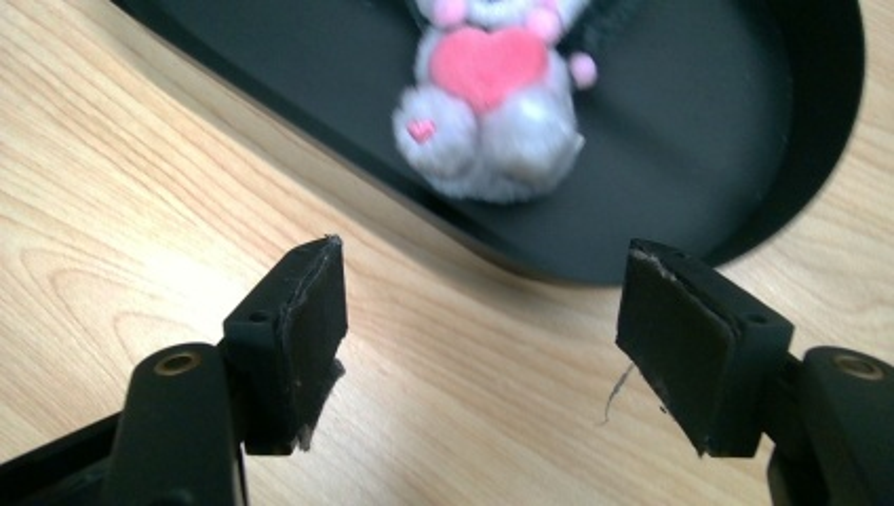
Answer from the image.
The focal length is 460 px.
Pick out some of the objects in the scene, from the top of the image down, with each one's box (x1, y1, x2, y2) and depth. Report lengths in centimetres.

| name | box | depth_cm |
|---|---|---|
| black tray | [114, 0, 864, 285] | 16.9 |
| gray plush toy | [392, 0, 597, 202] | 12.1 |

